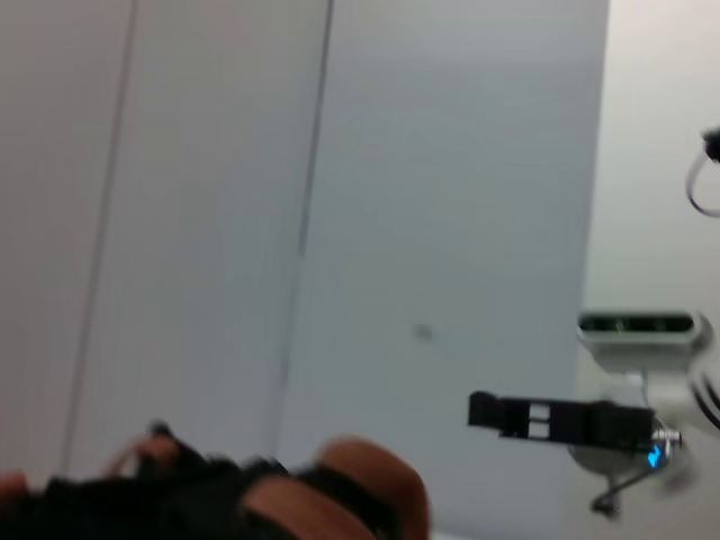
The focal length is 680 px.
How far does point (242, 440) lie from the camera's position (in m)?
0.929

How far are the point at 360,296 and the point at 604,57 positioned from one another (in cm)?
48.9

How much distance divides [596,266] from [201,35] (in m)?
0.602

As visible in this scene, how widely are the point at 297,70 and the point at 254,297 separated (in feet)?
1.096

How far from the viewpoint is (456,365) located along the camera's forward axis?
1.001 meters

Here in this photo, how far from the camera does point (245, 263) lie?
0.894 metres

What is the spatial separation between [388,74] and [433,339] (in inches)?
16.15

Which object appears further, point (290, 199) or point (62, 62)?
point (290, 199)

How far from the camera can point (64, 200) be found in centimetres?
60.0

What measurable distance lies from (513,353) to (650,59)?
45.7 centimetres

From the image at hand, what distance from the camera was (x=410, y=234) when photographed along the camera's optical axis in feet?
3.383

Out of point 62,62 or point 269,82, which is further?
point 269,82

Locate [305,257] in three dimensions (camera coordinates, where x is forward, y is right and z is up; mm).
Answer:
(1068, -74, 25)

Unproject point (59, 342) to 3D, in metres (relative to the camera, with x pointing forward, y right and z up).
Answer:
(0.608, -0.258, -0.061)

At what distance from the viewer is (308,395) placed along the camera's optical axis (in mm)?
1052

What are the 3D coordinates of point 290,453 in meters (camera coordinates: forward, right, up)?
(1.054, -0.095, -0.278)

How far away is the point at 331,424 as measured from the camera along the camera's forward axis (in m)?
1.042

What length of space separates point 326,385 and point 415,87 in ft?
1.556

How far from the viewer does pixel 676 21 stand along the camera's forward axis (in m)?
0.964

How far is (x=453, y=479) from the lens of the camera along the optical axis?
3.255ft

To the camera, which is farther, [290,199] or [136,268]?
[290,199]
